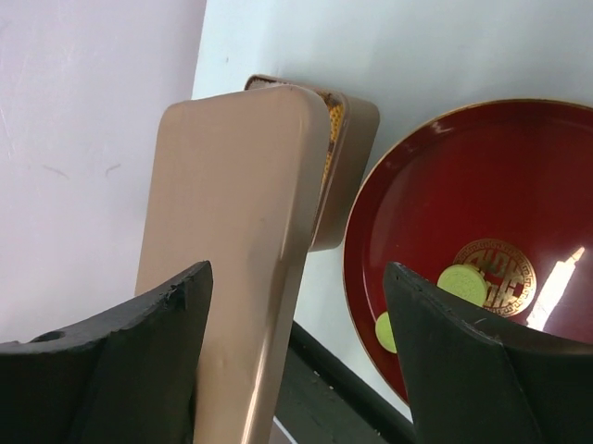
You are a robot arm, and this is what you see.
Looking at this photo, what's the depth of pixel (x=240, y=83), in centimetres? Around 58.4 centimetres.
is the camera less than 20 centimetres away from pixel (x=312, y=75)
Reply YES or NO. NO.
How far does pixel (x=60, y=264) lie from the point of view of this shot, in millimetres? Around 714 millimetres.
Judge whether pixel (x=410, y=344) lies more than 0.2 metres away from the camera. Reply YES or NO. NO.
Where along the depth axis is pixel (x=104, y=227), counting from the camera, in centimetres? Around 74.1 centimetres.
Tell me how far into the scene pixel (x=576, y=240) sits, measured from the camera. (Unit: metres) Around 0.273 metres.
